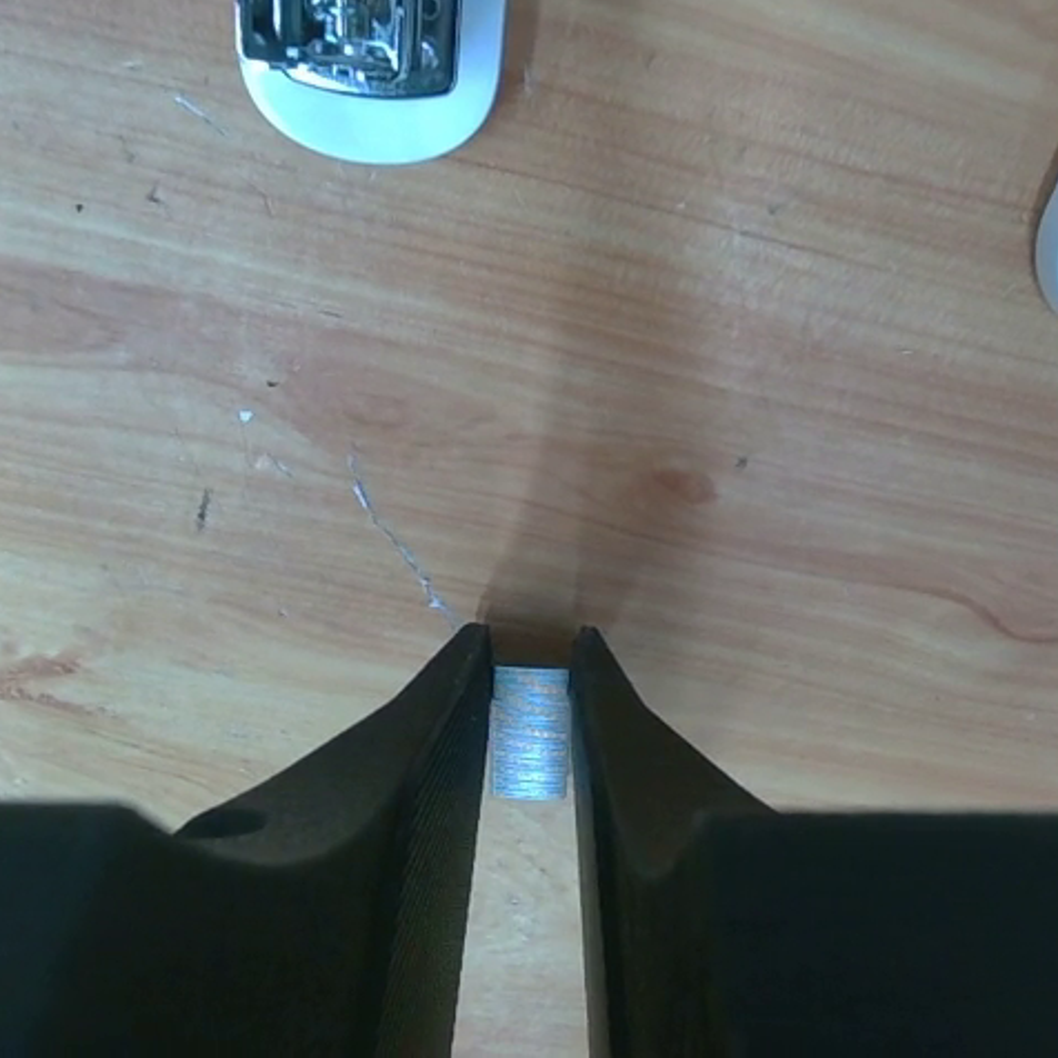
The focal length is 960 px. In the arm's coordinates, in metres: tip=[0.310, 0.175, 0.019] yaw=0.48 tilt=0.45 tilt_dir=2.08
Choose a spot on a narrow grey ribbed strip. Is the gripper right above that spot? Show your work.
Narrow grey ribbed strip: pixel (532, 690)
Where the gripper would land: (529, 644)
Gap right in the image ~ 0.000 m
Gap up in the image ~ -0.004 m
Image right, in the arm's axes = (cos(yaw), sin(yaw)) = (cos(0.48), sin(0.48)) = (0.887, 0.462)
Image up, in the arm's axes = (-sin(yaw), cos(yaw)) = (-0.462, 0.887)
Move = gap right * image right + gap up * image up = 0.000 * (0.887, 0.462) + (-0.004) * (-0.462, 0.887) = (0.002, -0.004) m
Target = tip + move = (0.310, 0.175) + (0.002, -0.004) = (0.312, 0.171) m
Length of the move = sqrt(0.002**2 + (-0.004)**2) = 0.004 m
Lined up (within 0.02 m)? 0.004 < 0.02, so yes
